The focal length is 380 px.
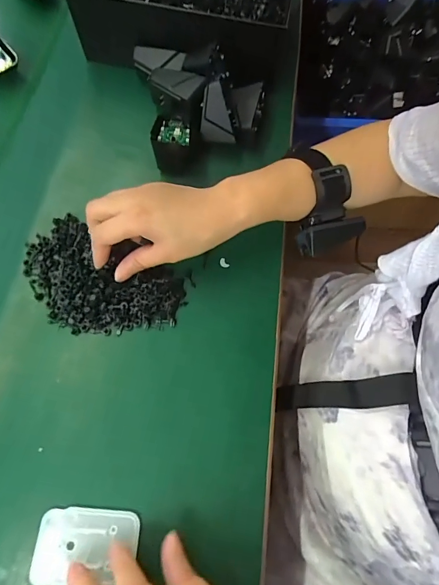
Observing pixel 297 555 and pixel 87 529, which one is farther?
pixel 297 555

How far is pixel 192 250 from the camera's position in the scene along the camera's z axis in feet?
1.056

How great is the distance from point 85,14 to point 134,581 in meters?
0.489

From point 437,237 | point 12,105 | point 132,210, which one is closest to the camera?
point 437,237

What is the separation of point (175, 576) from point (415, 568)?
0.183m

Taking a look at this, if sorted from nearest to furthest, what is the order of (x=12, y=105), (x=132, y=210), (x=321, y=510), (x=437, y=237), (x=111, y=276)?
(x=437, y=237) < (x=132, y=210) < (x=111, y=276) < (x=321, y=510) < (x=12, y=105)

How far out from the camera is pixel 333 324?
417mm

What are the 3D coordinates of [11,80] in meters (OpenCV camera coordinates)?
(-0.244, -0.253, 0.426)

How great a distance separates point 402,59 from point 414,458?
63.4 centimetres

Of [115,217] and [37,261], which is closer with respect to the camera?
[115,217]

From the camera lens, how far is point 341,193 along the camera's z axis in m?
0.327

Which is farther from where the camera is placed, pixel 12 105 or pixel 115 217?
pixel 12 105

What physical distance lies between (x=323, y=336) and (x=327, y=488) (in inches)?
5.48

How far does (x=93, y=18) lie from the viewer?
1.219ft

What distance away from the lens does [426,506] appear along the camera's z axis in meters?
0.291

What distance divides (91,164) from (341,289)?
337 mm

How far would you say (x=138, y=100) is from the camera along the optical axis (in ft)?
1.340

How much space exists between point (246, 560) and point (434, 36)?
0.808 meters

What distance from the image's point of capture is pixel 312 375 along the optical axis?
392 mm

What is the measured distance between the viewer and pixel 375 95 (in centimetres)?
65.6

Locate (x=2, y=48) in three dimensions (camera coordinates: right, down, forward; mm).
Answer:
(-242, -276, 401)

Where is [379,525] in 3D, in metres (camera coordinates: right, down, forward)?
(0.129, 0.180, 0.321)

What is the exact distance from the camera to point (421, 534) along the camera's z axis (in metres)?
0.300
